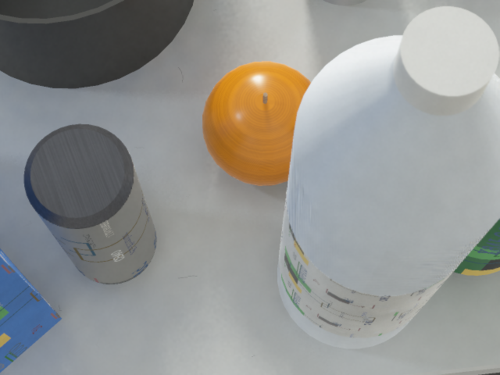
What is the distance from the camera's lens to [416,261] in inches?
14.89

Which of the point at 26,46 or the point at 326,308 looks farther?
the point at 26,46

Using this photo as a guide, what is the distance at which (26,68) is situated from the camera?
61.2cm

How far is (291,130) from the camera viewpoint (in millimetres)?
562

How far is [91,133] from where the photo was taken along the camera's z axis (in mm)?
485

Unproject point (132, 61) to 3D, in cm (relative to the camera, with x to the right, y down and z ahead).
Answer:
(-7.3, -7.9, 62.6)

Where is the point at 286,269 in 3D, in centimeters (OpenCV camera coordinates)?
(1.9, 4.3, 52.2)

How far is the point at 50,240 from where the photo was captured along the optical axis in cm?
60.7

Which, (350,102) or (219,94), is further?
(219,94)

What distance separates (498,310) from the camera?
595mm

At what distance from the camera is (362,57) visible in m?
0.360

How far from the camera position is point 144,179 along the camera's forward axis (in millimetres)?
619

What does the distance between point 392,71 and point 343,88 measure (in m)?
0.037

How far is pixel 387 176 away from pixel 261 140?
8.74 inches

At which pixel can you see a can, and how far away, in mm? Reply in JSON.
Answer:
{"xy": [91, 201], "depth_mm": 475}

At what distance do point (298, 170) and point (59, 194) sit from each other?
0.148 metres

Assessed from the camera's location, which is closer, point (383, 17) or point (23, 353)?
point (23, 353)

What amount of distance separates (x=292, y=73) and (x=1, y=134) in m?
0.190
